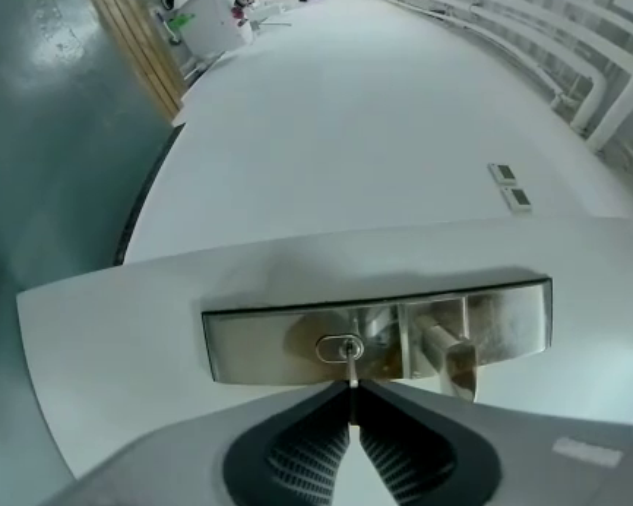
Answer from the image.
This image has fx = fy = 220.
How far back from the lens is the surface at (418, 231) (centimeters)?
15.2cm.

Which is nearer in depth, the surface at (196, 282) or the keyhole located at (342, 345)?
The keyhole located at (342, 345).

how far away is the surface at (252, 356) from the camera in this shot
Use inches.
5.8in.

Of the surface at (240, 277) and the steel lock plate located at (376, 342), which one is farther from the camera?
The surface at (240, 277).

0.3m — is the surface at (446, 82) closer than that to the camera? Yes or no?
No.

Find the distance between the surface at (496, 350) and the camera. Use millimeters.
126mm.

